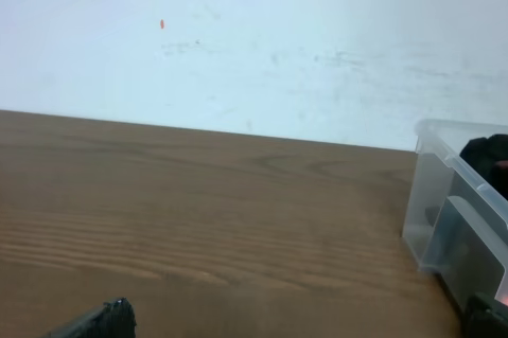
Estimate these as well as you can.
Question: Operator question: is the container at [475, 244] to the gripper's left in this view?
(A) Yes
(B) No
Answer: B

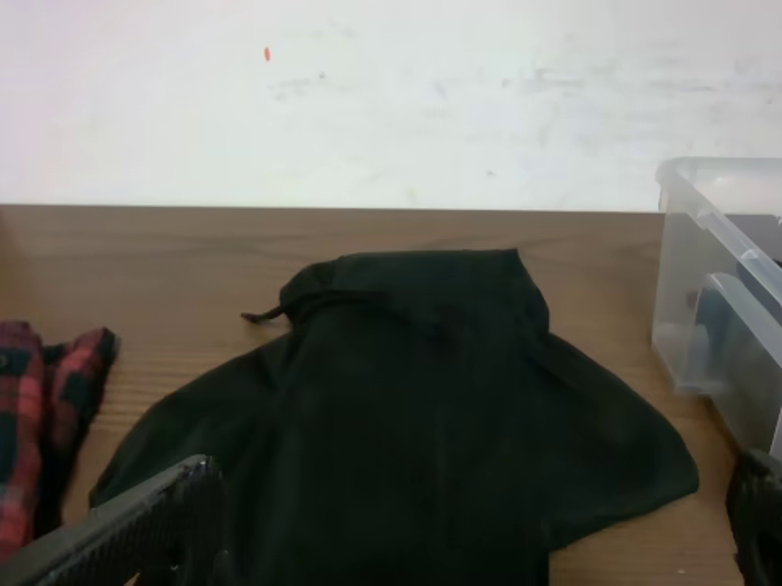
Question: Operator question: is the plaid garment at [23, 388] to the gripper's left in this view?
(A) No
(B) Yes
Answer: B

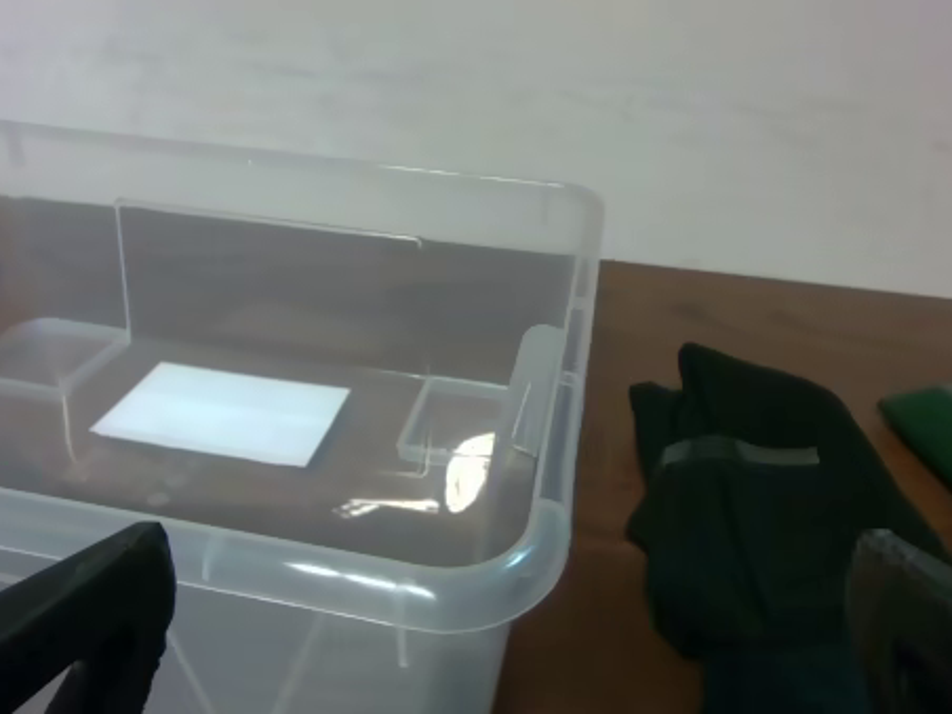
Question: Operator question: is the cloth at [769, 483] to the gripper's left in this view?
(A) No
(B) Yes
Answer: A

